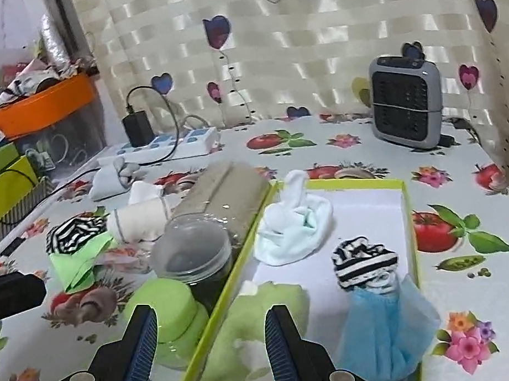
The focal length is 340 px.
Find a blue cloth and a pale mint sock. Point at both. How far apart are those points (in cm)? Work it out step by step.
Blue cloth: at (382, 333), depth ≈ 19.0 cm
Pale mint sock: at (293, 226), depth ≈ 30.5 cm
Offset in the image plane ≈ 7.7 cm
Depth offset = 30.5 - 19.0 = 11.5 cm
Distance = √(offset in the image plane² + depth offset²) = √(7.7² + 11.5²) = 13.8 cm
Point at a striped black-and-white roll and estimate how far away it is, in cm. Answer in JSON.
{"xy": [362, 262], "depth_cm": 23.6}
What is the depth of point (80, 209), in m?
0.561
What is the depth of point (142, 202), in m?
0.406
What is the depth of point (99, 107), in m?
0.803
